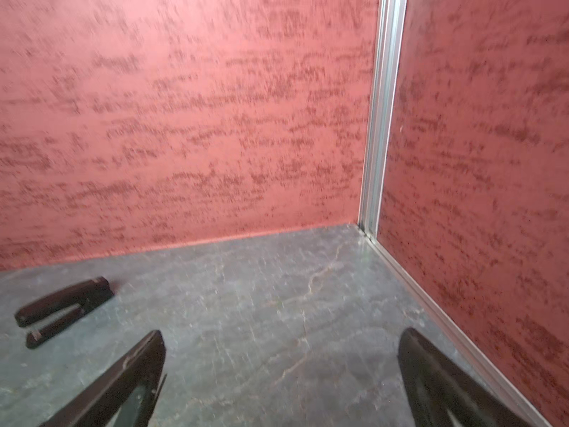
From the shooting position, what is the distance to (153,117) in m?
0.41

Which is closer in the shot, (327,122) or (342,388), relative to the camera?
(342,388)

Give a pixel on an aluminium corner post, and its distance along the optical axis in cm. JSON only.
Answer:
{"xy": [380, 110], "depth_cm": 46.7}

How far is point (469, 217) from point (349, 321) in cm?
20.9

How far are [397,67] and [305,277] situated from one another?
15.14 inches

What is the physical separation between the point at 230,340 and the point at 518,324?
0.34 metres

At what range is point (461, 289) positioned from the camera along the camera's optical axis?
1.177 ft

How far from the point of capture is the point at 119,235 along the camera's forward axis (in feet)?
1.60

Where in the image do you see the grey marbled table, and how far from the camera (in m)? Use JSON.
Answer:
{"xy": [273, 281], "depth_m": 0.399}

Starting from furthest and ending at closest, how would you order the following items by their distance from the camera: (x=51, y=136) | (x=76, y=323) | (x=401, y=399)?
(x=51, y=136) → (x=76, y=323) → (x=401, y=399)

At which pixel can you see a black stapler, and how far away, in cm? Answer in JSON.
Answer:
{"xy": [69, 297], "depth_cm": 32.6}

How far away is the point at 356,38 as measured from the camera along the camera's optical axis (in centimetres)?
42.9

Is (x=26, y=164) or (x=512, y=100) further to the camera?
(x=26, y=164)

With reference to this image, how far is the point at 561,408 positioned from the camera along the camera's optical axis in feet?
0.85

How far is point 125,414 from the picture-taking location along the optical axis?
0.08 meters

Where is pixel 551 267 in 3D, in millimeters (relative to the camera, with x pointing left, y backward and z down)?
(-267, -249, 50)

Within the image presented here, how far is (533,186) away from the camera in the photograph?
0.832 feet

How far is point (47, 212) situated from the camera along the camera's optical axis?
0.44 m

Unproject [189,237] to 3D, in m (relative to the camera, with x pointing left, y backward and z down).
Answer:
(0.210, -0.521, 0.048)

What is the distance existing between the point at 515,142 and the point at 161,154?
51.2 centimetres
